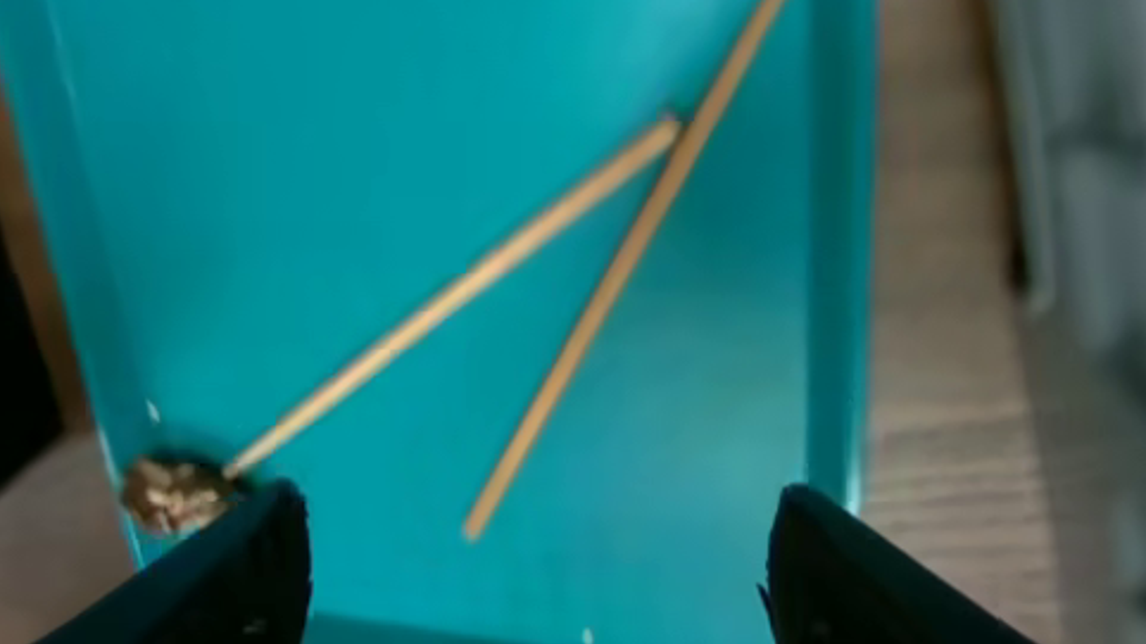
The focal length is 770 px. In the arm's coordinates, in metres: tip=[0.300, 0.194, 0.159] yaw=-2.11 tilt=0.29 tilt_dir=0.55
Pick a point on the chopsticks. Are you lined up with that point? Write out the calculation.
Chopsticks: pixel (612, 286)
Going straight down, the gripper lands at: (671, 208)
Error right in the picture ≈ -0.018 m
Error up in the picture ≈ -0.028 m
Picture right, in the arm's axes = (cos(yaw), sin(yaw)) = (cos(-2.11), sin(-2.11)) = (-0.513, -0.858)
Picture up, in the arm's axes = (-sin(yaw), cos(yaw)) = (0.858, -0.513)
Move = error right × picture right + error up × picture up = -0.018 × (-0.513, -0.858) + (-0.028) × (0.858, -0.513) = (-0.015, 0.030) m
Target = tip + move = (0.300, 0.194) + (-0.015, 0.030) = (0.285, 0.224) m
Distance to move = √((-0.015)² + 0.030²) = 0.034 m
Lined up (within 0.02 m)? 0.034 ≥ 0.02, so no
